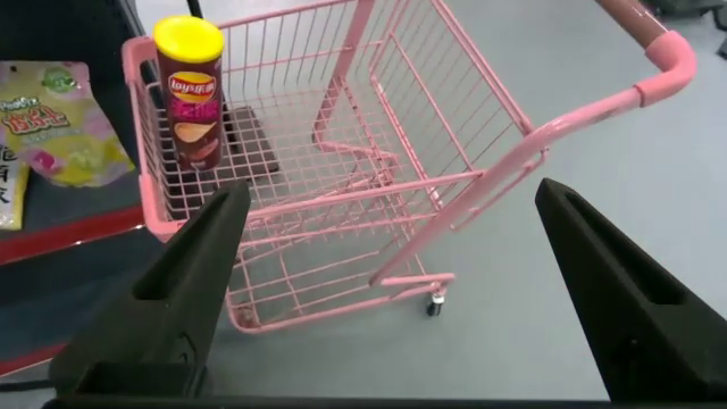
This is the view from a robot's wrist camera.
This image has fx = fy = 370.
Next: the point at (36, 340) or the point at (519, 228), which is closer to the camera? Answer: The point at (36, 340).
distance camera the point at (575, 124) Answer: About 38.5 cm.
Find the distance between the point at (276, 355) and the camera. Answer: About 99.9 cm.
